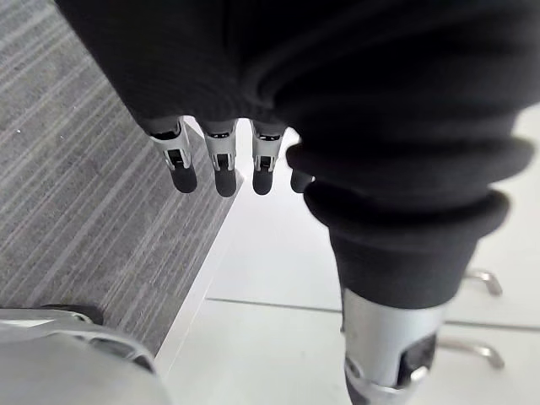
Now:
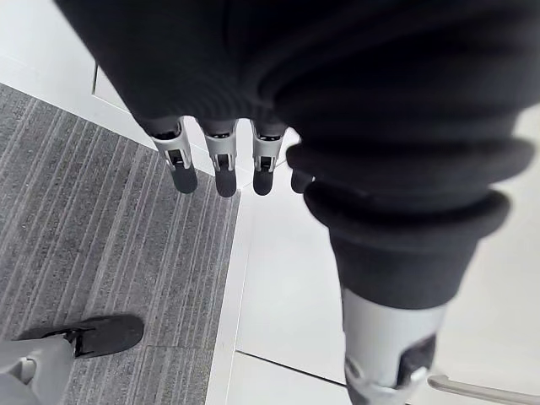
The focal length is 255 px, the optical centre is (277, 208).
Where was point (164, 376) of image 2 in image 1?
[135, 306]
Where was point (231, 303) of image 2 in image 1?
[212, 261]
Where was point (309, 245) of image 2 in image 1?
[294, 212]
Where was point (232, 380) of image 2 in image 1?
[196, 323]
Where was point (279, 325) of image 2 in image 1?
[253, 273]
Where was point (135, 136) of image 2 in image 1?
hidden
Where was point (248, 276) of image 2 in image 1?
[233, 239]
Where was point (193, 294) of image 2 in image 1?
[180, 245]
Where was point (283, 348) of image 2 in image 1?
[252, 289]
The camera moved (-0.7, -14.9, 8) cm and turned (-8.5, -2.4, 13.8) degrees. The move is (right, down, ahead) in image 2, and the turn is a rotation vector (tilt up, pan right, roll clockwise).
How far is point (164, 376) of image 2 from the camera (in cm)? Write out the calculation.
Same point in image 1: (135, 306)
Lens distortion: small
Without the rotation = (135, 306) rotated by (8.5, 2.4, -13.8) degrees = (176, 291)
Shift in y = 291 - 376 = -85 px
Pixels from centre = 291 - 208 = 83 px
Depth = (focal length · move down - pixels from centre · move ahead) / shift = (255 · (-14.9) - 83 · 8) / (-85) = (-3799.5 - 664) / (-85) = -4463.5 / (-85) = 52.5 cm
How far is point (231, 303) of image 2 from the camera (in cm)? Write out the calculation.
Same point in image 1: (212, 261)
Lens distortion: small
Without the rotation = (212, 261) rotated by (8.5, 2.4, -13.8) degrees = (234, 235)
Shift in y = 235 - 303 = -68 px
Pixels from centre = 235 - 208 = 27 px
Depth = (focal length · move down - pixels from centre · move ahead) / shift = (255 · (-14.9) - 27 · 8) / (-68) = (-3799.5 - 216) / (-68) = -4015.5 / (-68) = 59.1 cm
